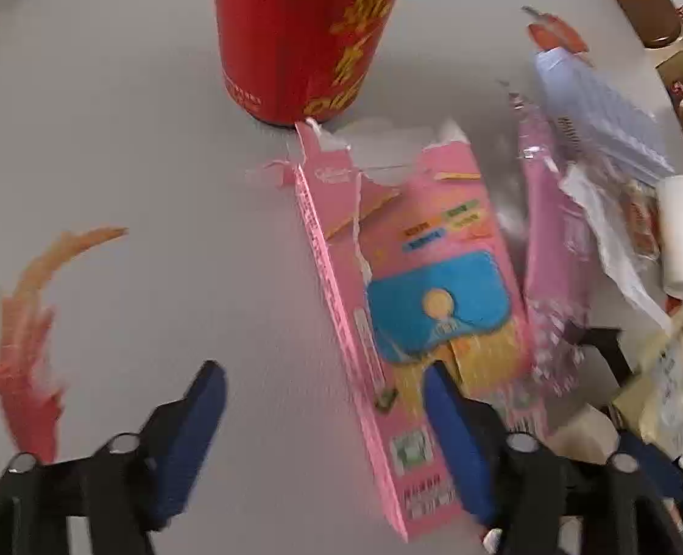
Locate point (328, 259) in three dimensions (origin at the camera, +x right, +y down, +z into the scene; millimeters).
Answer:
(-4, -6, 127)

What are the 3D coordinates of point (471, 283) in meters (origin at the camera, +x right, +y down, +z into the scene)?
(0.049, 0.002, 0.135)

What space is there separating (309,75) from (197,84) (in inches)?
2.62

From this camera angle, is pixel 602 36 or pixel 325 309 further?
pixel 602 36

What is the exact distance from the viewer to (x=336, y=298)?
13.1 centimetres

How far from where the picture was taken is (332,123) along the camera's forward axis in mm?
163

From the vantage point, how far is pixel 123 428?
0.393 ft

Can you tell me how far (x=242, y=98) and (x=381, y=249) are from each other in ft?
0.280

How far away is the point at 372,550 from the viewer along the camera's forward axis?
0.135 meters

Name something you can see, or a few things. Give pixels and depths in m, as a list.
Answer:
- white table [111,144]: 0.136 m
- red can [306,16]: 0.092 m
- torn pink carton [403,290]: 0.129 m

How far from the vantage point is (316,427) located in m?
0.140

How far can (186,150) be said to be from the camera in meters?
0.145

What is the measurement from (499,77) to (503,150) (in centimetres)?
6.0

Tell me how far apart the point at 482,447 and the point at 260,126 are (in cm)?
14.9

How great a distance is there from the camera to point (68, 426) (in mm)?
113

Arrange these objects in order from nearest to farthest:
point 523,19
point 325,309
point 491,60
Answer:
point 325,309 < point 491,60 < point 523,19

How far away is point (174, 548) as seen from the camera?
0.375 feet

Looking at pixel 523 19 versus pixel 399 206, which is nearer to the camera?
pixel 399 206
